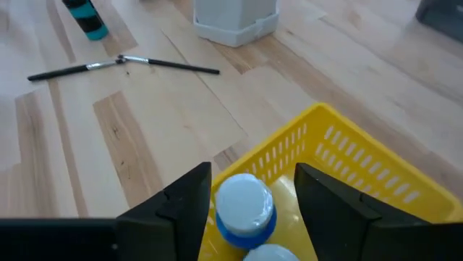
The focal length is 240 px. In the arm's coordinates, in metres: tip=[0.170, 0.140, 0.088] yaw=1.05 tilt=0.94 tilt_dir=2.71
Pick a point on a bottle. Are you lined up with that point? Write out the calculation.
Bottle: at (244, 206)
Spot straight below the gripper: (254, 179)
Error right in the image: about -0.006 m
Error up in the image: about -0.014 m
Image right, in the arm's axes = (cos(yaw), sin(yaw)) = (cos(1.05), sin(1.05)) = (0.498, 0.867)
Image up, in the arm's axes = (-sin(yaw), cos(yaw)) = (-0.867, 0.498)
Move = error right * image right + error up * image up = -0.006 * (0.498, 0.867) + (-0.014) * (-0.867, 0.498) = (0.009, -0.012) m
New position = tip + move = (0.170, 0.140) + (0.009, -0.012) = (0.179, 0.128) m
Length of the move = sqrt(0.009^2 + (-0.012)^2) = 0.015 m
Lined up (within 0.02 m)? 0.015 < 0.02, so yes
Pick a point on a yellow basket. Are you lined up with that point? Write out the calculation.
Yellow basket: at (362, 156)
Spot straight below the gripper: (254, 179)
Error right in the image: about 0.081 m
Error up in the image: about 0.037 m
Image right, in the arm's axes = (cos(yaw), sin(yaw)) = (cos(1.05), sin(1.05)) = (0.498, 0.867)
Image up, in the arm's axes = (-sin(yaw), cos(yaw)) = (-0.867, 0.498)
Move = error right * image right + error up * image up = 0.081 * (0.498, 0.867) + 0.037 * (-0.867, 0.498) = (0.008, 0.089) m
New position = tip + move = (0.170, 0.140) + (0.008, 0.089) = (0.178, 0.229) m
Length of the move = sqrt(0.008^2 + 0.089^2) = 0.089 m
Lined up (within 0.02 m)? 0.089 >= 0.02, so no
